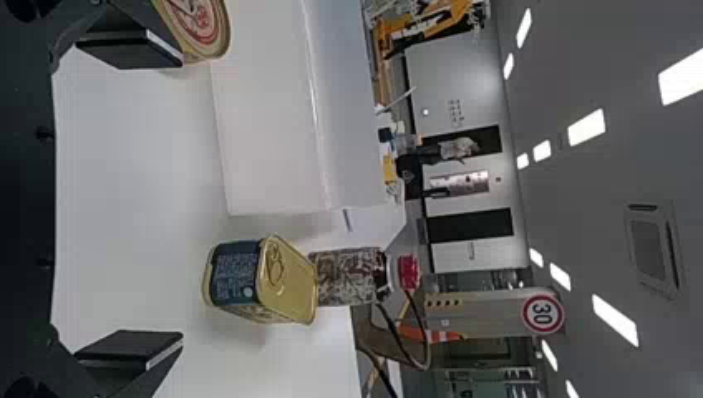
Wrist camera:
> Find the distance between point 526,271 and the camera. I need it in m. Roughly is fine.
7.48 metres
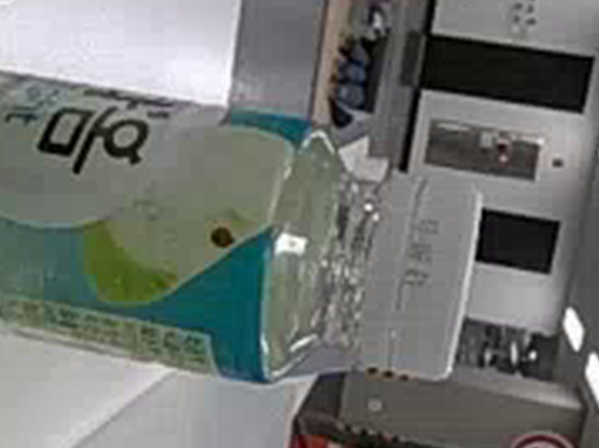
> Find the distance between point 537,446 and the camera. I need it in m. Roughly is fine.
4.45 metres
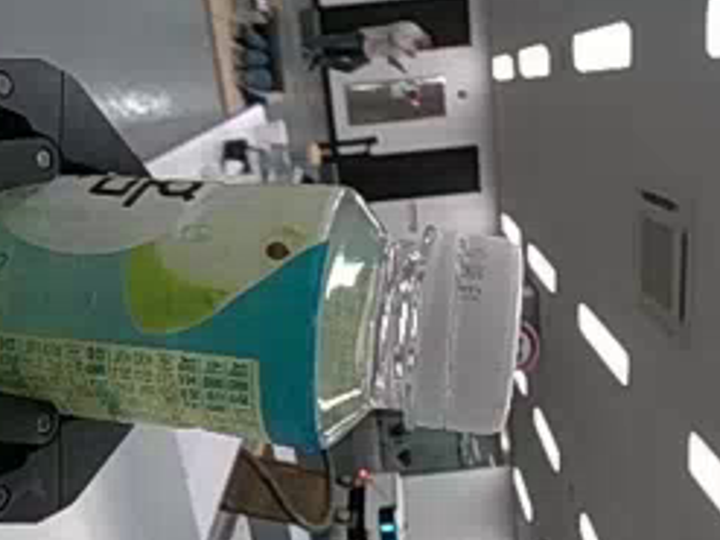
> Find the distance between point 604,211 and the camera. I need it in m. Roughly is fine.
4.77 metres
